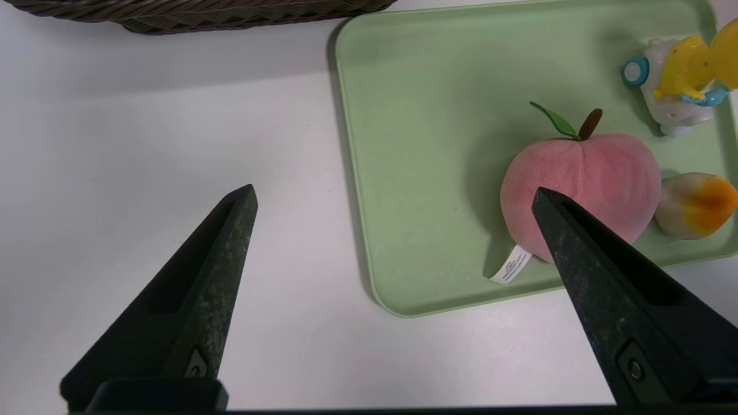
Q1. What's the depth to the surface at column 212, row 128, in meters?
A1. The distance between the lens and the surface at column 212, row 128 is 0.324 m.

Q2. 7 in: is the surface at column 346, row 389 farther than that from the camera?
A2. yes

